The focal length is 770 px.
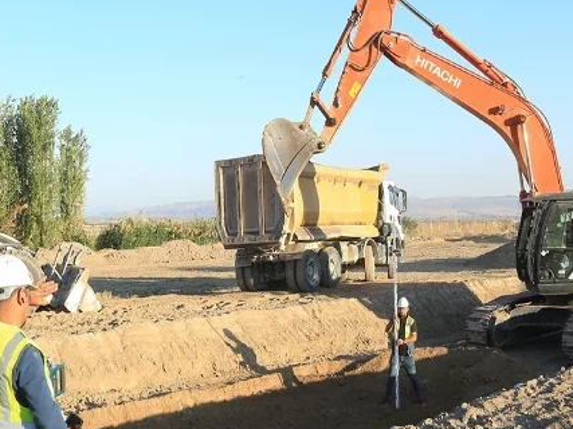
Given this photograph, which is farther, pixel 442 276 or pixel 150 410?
pixel 442 276

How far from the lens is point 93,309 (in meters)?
13.3

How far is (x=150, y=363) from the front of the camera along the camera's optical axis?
1132cm

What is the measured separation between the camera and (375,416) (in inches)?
402

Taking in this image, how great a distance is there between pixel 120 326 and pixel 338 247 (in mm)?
6939

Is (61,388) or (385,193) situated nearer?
(61,388)

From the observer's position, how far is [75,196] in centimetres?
3039

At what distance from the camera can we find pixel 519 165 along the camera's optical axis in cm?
1355

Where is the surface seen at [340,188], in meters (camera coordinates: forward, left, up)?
(17.25, -1.20, 0.58)

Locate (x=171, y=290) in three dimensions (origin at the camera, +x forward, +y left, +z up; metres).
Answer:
(18.43, 2.74, -1.81)

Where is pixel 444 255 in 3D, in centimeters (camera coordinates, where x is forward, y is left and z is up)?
(3154, -648, -168)

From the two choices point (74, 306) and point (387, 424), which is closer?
point (387, 424)

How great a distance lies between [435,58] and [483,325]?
194 inches

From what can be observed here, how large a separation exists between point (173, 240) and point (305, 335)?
20563mm

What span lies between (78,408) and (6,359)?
5.96 meters

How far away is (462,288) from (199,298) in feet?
20.1

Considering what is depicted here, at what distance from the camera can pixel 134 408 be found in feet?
31.0

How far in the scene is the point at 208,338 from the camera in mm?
12263

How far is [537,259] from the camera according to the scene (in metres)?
12.1

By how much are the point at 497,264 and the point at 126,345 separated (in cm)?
1681

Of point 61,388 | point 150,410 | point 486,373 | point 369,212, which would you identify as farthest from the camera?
point 369,212

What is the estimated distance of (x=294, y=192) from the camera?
1497 centimetres

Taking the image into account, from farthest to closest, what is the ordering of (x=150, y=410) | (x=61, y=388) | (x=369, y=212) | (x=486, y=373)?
(x=369, y=212) → (x=486, y=373) → (x=150, y=410) → (x=61, y=388)
